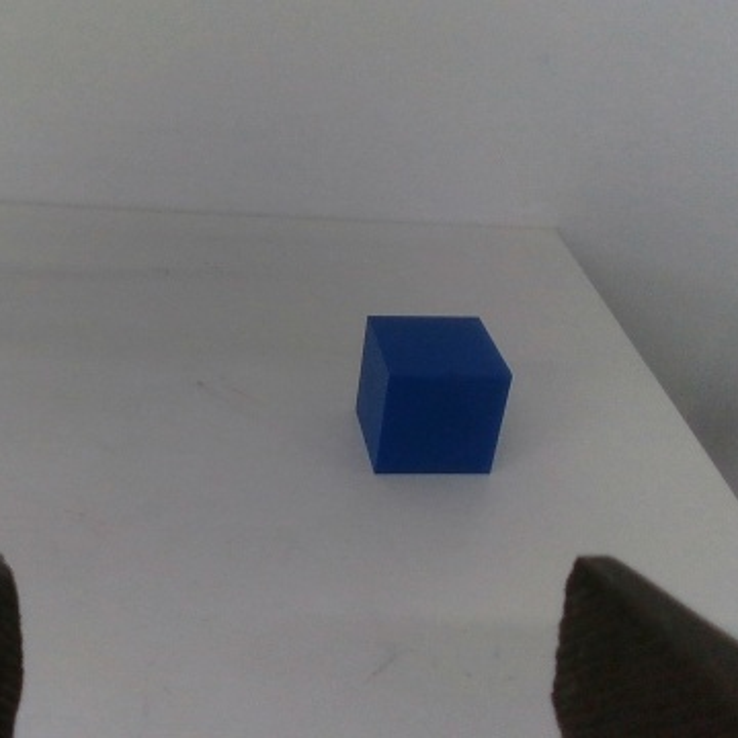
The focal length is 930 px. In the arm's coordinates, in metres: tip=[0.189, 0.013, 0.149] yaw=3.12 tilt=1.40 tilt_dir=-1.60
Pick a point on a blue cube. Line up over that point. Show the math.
Blue cube: pixel (431, 394)
Where the gripper would land: below the image
Offset right in the image ≈ 0.077 m
Offset up in the image ≈ 0.239 m
Image right, in the arm's axes = (cos(yaw), sin(yaw)) = (cos(3.12), sin(3.12)) = (-1.000, 0.022)
Image up, in the arm's axes = (-sin(yaw), cos(yaw)) = (-0.022, -1.000)
Move = offset right · image right + offset up · image up = 0.077 · (-1.000, 0.022) + 0.239 · (-0.022, -1.000) = (-0.082, -0.237) m
New position = tip + move = (0.189, 0.013) + (-0.082, -0.237) = (0.107, -0.224) m
Distance to move = √((-0.082)² + (-0.237)²) = 0.251 m
Lined up before moving (within 0.02 m)? 0.251 ≥ 0.02, so no
